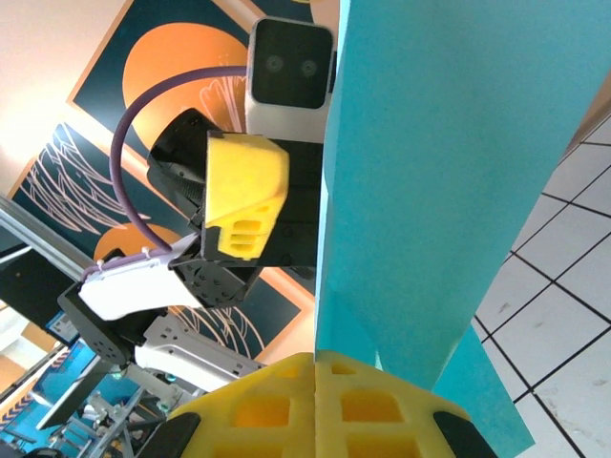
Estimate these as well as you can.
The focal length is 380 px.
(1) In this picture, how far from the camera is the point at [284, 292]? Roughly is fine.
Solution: Close to 79 cm.
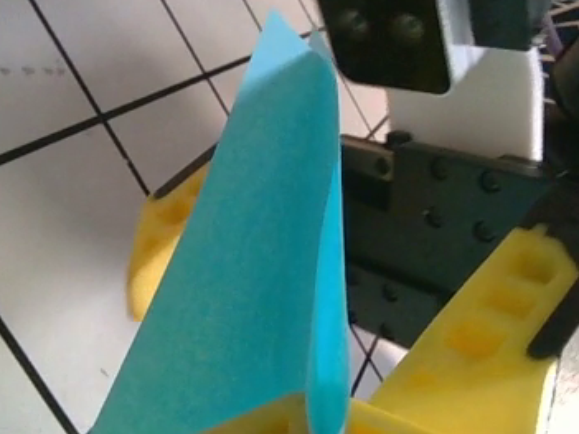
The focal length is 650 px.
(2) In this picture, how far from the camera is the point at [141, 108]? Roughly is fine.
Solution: Close to 32 cm.
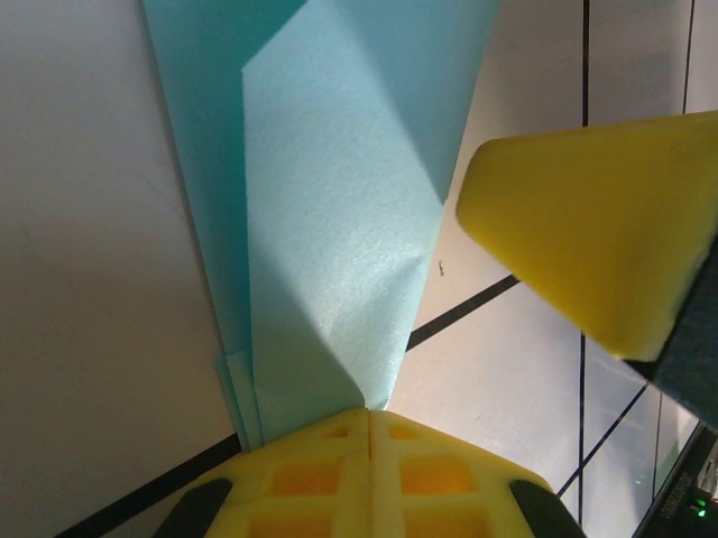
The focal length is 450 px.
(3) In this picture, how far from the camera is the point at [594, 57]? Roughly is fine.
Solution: Close to 14 cm.
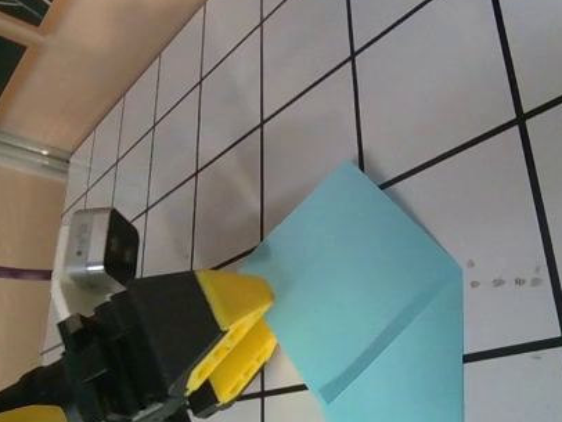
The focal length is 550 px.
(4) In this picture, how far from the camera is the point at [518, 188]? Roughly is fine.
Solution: Close to 23 cm.
